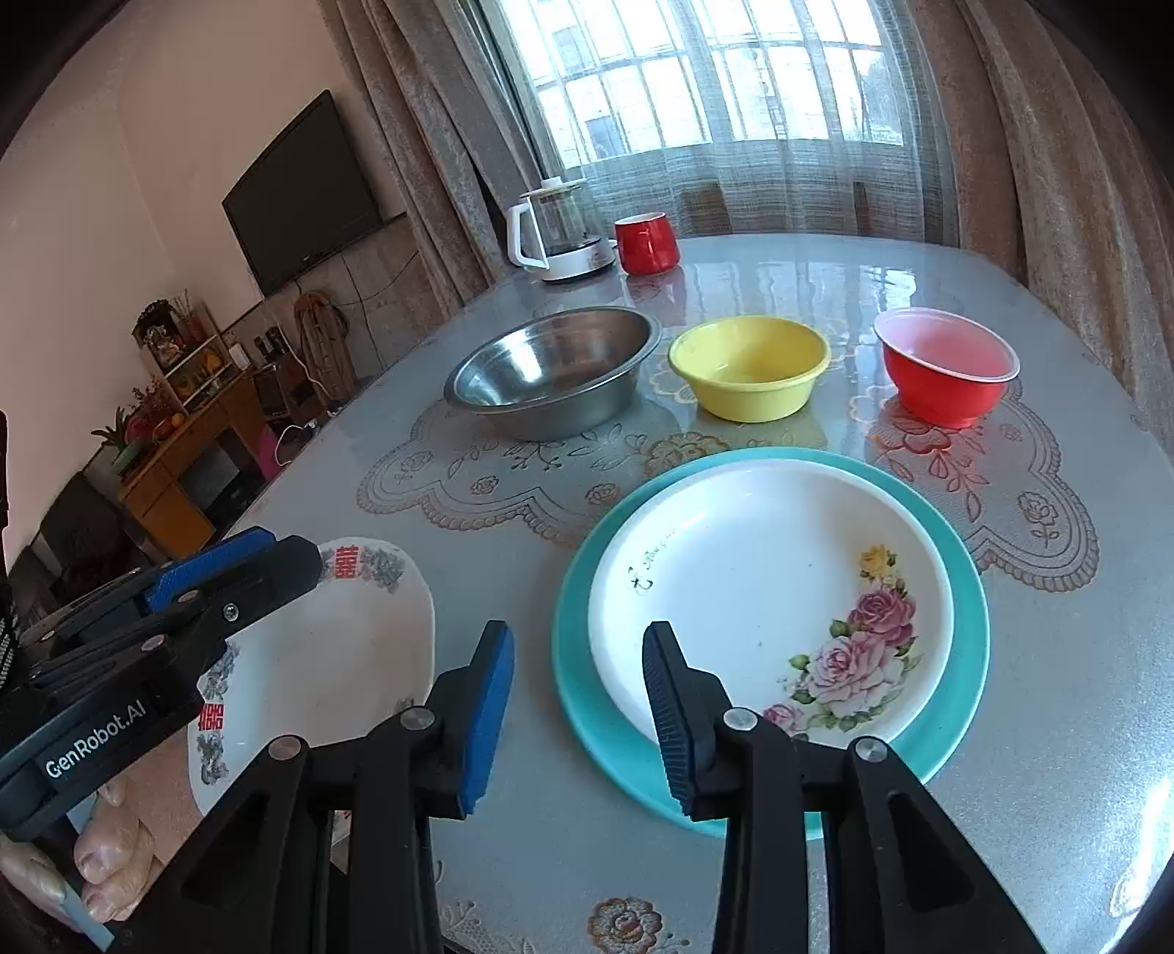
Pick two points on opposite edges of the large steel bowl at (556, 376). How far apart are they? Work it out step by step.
Real span ≈ 15.0 cm
Edge pixels: (467, 410), (660, 336)
Span in pixels = √((660 - 467)² + (410 - 336)²) = 207 px
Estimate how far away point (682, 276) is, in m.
0.570
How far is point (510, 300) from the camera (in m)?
0.694
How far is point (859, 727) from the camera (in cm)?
12.7
